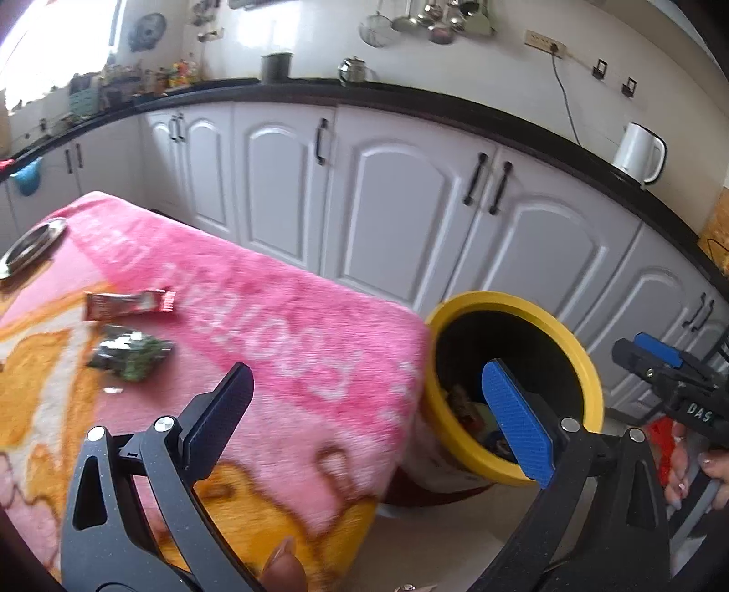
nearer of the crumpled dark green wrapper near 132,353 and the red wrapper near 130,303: crumpled dark green wrapper
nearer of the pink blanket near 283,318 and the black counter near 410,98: pink blanket
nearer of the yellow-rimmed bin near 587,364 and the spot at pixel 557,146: yellow-rimmed bin near 587,364
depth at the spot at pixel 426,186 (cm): 61
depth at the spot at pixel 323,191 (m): 0.74
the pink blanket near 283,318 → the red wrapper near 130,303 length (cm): 15
